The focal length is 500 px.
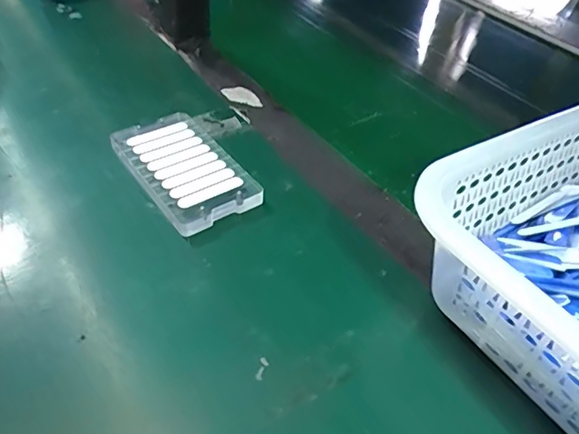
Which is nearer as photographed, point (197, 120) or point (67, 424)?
point (67, 424)

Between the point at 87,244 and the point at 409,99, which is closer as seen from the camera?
the point at 87,244

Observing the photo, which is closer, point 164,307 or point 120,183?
point 164,307

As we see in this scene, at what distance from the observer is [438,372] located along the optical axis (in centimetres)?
28.0

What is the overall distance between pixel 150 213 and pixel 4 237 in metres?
0.112

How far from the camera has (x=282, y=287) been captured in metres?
0.315

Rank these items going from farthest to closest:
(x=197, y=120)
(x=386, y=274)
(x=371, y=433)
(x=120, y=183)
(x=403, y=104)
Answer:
(x=403, y=104) → (x=197, y=120) → (x=120, y=183) → (x=386, y=274) → (x=371, y=433)

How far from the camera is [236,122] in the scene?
0.452m

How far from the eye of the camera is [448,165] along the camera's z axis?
0.917 feet

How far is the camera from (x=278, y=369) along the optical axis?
27.7 centimetres

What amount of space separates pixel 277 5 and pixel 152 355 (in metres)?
0.932

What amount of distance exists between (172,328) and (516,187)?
0.795 ft

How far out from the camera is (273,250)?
33.9cm

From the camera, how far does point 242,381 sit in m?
0.270

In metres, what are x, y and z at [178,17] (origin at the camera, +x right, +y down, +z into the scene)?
(-0.121, -0.218, 0.540)

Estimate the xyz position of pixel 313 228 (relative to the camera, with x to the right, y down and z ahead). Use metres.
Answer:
(0.017, 0.009, 0.358)

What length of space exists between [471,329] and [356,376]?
2.70 inches

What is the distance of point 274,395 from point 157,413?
62 millimetres

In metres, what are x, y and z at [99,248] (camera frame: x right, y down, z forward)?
(-0.126, 0.021, 0.329)

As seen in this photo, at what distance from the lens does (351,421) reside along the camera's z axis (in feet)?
0.844

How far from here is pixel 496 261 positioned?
26.0 centimetres

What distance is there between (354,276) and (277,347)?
0.074 meters

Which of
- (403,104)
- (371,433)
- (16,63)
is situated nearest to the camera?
(371,433)
